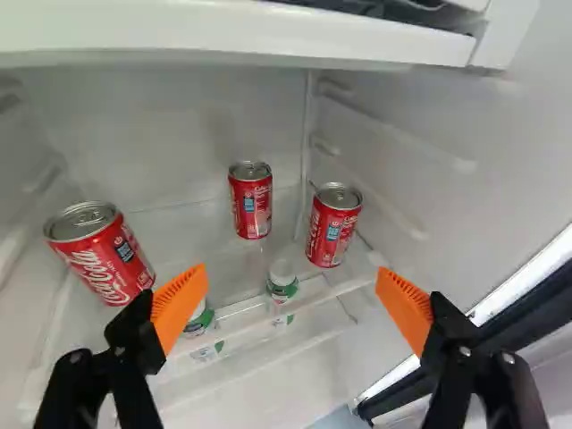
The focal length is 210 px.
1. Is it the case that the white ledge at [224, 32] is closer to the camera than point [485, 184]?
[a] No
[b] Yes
b
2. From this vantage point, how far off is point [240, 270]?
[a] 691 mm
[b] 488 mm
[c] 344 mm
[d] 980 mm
b
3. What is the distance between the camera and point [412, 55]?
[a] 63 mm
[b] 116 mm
b
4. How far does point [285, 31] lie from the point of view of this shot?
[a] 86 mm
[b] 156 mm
a
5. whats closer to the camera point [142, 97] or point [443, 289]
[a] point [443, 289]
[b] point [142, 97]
a
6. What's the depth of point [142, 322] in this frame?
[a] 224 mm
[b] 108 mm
b
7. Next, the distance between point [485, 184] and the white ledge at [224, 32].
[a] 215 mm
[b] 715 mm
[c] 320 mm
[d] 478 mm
a
